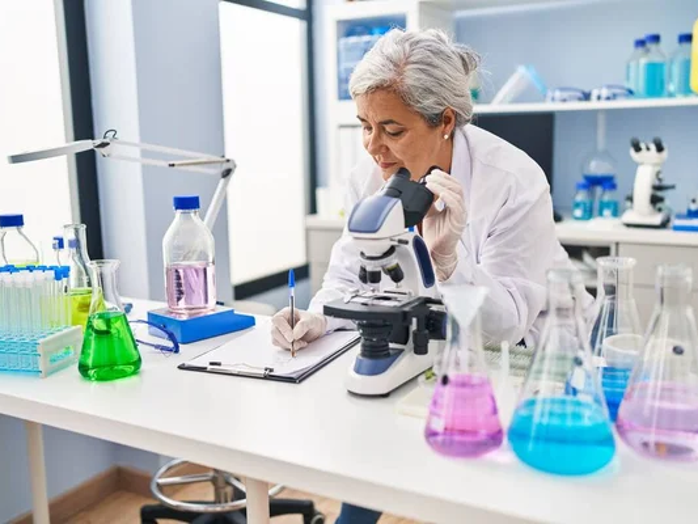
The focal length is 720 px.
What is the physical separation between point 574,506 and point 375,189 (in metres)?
1.04

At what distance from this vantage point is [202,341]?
148cm

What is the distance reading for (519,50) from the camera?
317cm

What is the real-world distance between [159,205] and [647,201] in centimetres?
173

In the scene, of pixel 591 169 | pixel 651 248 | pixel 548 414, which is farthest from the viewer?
pixel 591 169

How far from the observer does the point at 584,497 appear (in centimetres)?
81

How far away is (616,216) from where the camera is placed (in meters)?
2.93

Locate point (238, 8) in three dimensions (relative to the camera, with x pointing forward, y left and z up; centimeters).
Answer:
(314, 48, 111)

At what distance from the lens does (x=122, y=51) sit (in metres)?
2.24

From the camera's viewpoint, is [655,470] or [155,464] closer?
[655,470]

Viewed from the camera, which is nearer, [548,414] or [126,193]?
[548,414]

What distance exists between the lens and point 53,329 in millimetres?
1330

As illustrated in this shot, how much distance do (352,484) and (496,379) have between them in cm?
36

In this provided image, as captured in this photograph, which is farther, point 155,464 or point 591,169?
point 591,169

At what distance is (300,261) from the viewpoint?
12.2 feet

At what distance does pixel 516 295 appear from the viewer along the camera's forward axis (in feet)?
4.61

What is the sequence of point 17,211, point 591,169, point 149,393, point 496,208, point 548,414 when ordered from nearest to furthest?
point 548,414, point 149,393, point 496,208, point 17,211, point 591,169

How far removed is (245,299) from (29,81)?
4.52 ft

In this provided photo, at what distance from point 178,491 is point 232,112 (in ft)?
5.25

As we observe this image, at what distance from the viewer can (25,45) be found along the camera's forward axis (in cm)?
214

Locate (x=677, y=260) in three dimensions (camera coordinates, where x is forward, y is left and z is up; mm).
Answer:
(2493, -1144, 7)

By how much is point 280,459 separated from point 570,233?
199 cm

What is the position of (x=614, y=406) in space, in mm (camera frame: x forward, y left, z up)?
(1007, -374, -203)
